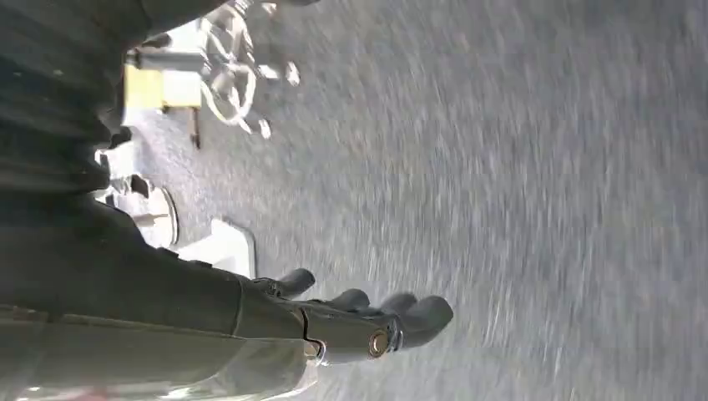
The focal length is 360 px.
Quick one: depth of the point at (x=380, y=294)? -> 0.836 meters
